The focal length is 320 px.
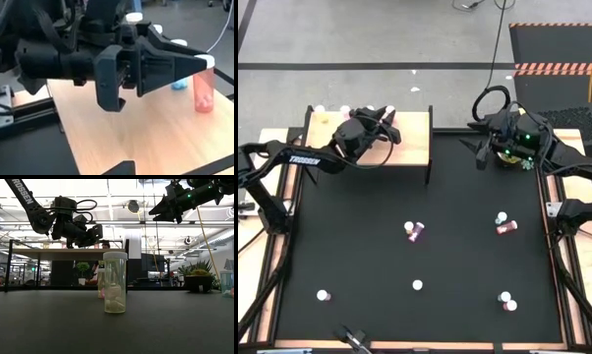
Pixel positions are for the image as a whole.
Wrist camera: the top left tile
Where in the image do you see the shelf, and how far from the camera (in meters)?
(157, 145), 0.322 meters

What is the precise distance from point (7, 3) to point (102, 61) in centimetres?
11.7

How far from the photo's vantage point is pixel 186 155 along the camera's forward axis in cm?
29.9

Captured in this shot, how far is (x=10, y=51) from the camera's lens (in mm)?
389

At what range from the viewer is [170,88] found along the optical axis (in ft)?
1.40

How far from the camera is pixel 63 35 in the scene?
0.36 meters

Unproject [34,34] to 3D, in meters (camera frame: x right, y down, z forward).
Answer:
(-0.084, -0.055, 0.363)

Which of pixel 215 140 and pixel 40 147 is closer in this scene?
pixel 215 140

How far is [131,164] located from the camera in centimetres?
10.0

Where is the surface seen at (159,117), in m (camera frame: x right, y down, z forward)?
(0.050, 0.035, 0.368)

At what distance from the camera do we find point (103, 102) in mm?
293

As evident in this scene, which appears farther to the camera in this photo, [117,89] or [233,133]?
[233,133]

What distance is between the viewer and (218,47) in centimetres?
308.9

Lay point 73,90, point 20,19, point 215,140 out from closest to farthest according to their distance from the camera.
point 215,140 < point 20,19 < point 73,90

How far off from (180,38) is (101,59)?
3224 mm

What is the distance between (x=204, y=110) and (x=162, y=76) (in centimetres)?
7.2

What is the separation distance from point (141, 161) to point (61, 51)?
5.74 inches

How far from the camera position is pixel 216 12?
4.09 m
